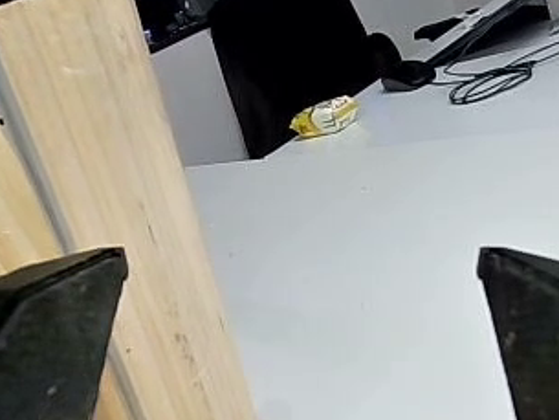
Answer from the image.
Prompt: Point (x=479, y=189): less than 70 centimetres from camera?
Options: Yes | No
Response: Yes

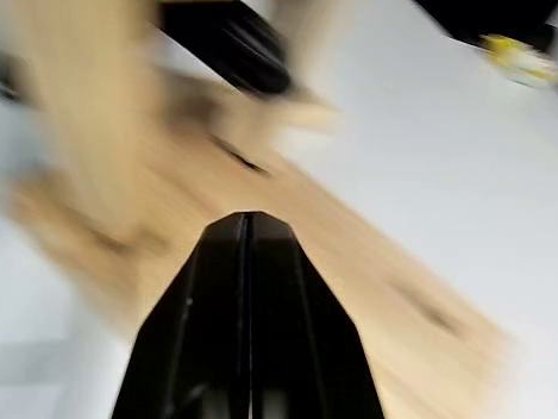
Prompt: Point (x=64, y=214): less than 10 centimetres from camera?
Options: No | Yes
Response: No

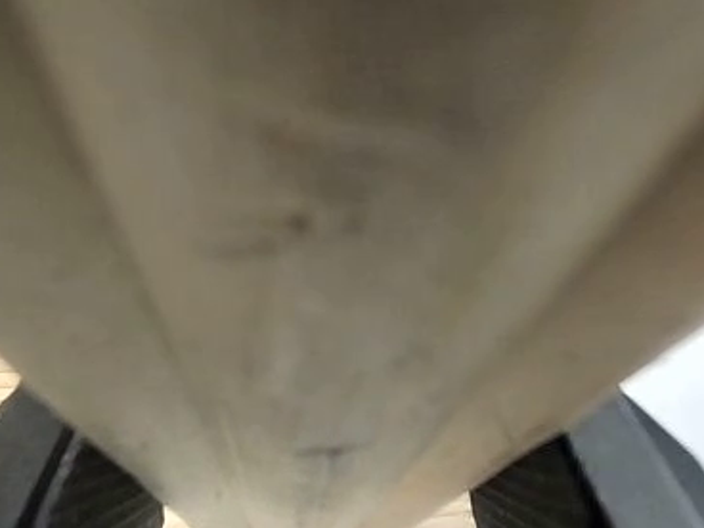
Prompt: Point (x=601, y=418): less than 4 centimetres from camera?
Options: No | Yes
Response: No

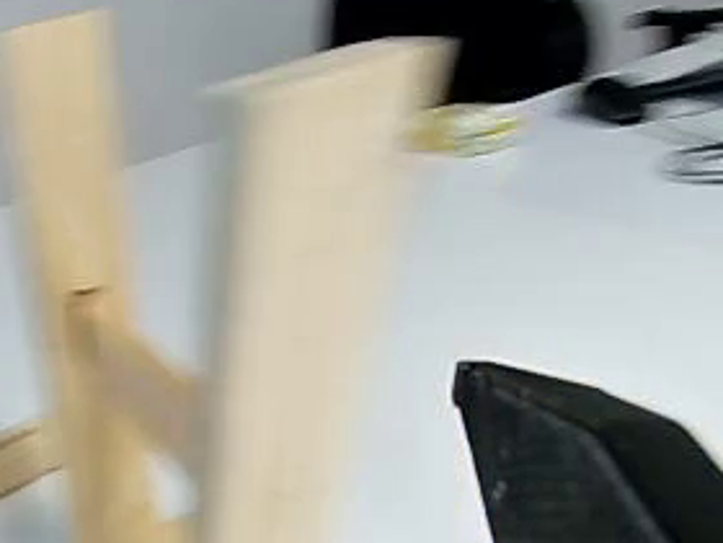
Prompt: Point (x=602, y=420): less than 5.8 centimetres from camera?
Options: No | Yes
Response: No

